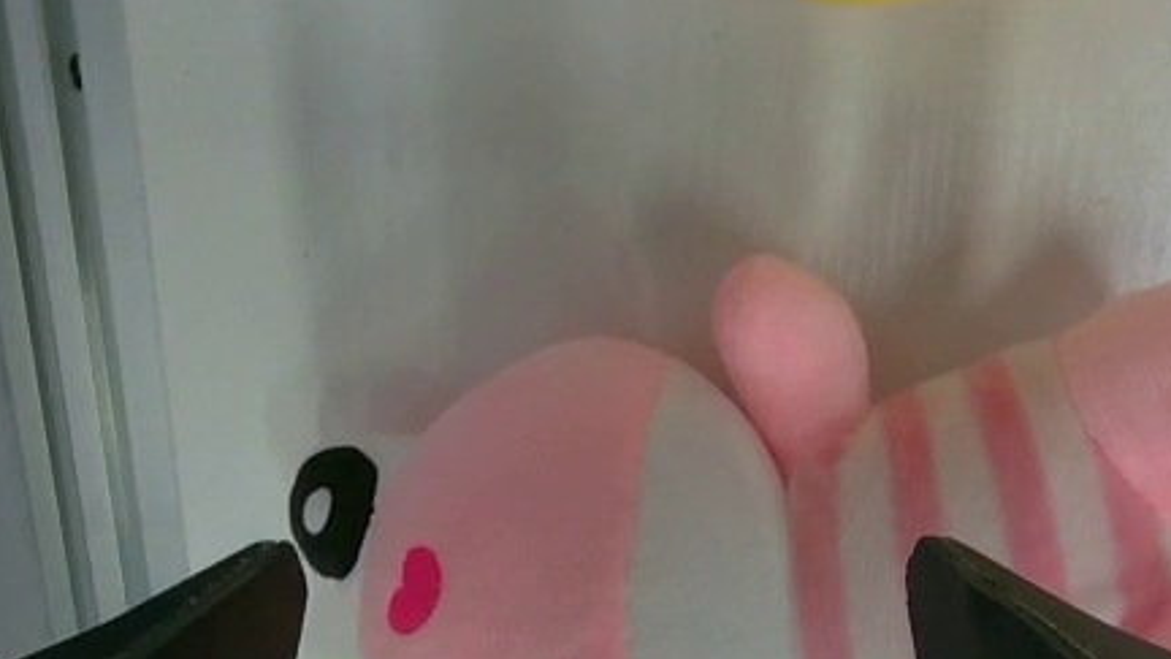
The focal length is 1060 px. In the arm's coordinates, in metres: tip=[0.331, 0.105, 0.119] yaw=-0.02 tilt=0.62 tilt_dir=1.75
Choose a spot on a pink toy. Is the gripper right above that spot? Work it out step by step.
Pink toy: at (798, 622)
Spot straight below the gripper: (633, 487)
Gap right in the image ≈ 0.030 m
Gap up in the image ≈ -0.027 m
Image right, in the arm's axes = (cos(yaw), sin(yaw)) = (cos(-0.02), sin(-0.02)) = (1.000, -0.020)
Image up, in the arm's axes = (-sin(yaw), cos(yaw)) = (0.020, 1.000)
Move = gap right × image right + gap up × image up = 0.030 × (1.000, -0.020) + (-0.027) × (0.020, 1.000) = (0.029, -0.028) m
New position = tip + move = (0.331, 0.105) + (0.029, -0.028) = (0.360, 0.077) m
Length of the move = √(0.029² + (-0.028)²) = 0.040 m
Lined up (within 0.02 m)? 0.040 ≥ 0.02, so no
